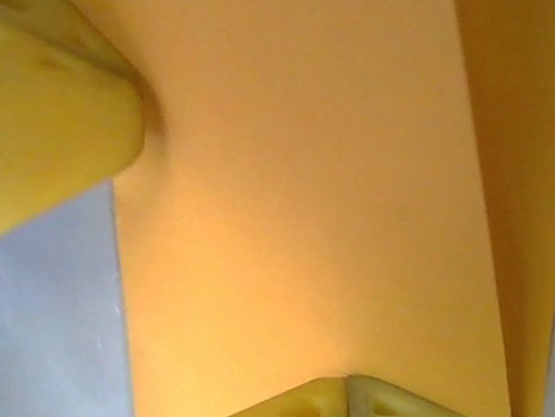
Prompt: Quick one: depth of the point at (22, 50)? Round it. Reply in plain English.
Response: The z-distance from the camera to the point at (22, 50) is 4 inches.

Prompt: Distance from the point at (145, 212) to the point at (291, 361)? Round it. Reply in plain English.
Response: Taking depth into account, the point at (291, 361) and the point at (145, 212) are 2 inches apart.

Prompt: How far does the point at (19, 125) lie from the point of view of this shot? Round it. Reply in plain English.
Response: The depth at the point at (19, 125) is 4 inches.

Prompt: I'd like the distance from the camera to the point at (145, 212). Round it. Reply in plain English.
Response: Relative to the camera, the point at (145, 212) sits at a depth of 5 inches.

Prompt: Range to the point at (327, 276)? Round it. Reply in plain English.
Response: The z-distance from the camera to the point at (327, 276) is 4 inches.

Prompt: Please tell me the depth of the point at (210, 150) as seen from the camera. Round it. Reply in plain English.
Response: In camera coordinates, the point at (210, 150) has a depth of 4 inches.

